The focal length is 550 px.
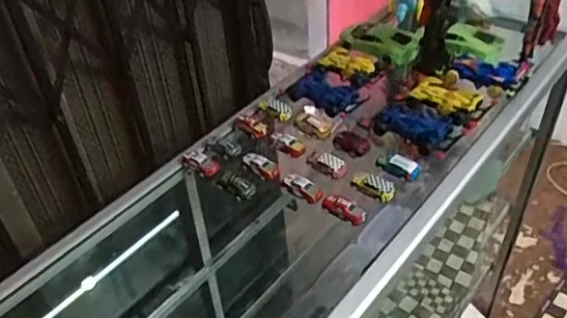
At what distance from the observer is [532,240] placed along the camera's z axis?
2135 millimetres

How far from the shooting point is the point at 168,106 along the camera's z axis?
1.199 meters

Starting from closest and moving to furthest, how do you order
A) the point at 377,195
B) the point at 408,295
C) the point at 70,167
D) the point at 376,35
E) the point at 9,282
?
the point at 377,195
the point at 9,282
the point at 70,167
the point at 376,35
the point at 408,295

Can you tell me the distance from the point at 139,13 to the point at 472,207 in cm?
167.8

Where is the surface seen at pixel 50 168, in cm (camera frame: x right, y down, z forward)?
(-42.1, 1.7, 97.8)

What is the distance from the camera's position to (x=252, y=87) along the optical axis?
1328 mm

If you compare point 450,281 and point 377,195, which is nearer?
point 377,195

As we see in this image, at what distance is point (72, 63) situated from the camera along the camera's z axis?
38.44 inches

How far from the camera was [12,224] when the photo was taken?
1034mm

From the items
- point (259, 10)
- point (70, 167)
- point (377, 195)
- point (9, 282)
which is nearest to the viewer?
point (377, 195)

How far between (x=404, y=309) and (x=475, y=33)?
1128 mm

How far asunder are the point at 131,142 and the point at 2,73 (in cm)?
29.7

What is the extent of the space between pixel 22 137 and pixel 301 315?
2.672ft

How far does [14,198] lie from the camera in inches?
39.63

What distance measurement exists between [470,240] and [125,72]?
62.90 inches

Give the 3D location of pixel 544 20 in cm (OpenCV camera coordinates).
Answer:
(47.8, -25.4, 102.0)

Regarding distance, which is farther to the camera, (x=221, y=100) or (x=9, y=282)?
(x=221, y=100)

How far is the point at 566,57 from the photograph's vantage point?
1049 millimetres

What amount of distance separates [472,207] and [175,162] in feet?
5.566

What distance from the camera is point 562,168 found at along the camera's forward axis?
247.1cm

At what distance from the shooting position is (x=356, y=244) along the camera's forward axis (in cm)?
159.5

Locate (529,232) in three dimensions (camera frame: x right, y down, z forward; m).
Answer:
(0.977, 0.293, 2.193)

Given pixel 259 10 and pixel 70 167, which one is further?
pixel 259 10
